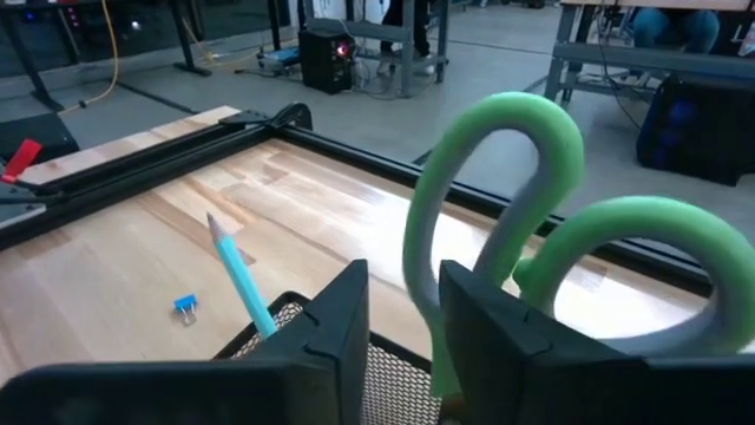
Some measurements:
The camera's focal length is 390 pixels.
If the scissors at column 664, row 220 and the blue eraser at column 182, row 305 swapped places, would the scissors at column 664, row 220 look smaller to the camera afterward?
yes
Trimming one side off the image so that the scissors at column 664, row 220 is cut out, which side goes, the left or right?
right
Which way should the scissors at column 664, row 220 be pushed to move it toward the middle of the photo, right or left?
left
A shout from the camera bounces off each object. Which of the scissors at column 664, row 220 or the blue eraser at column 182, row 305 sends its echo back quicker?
the scissors
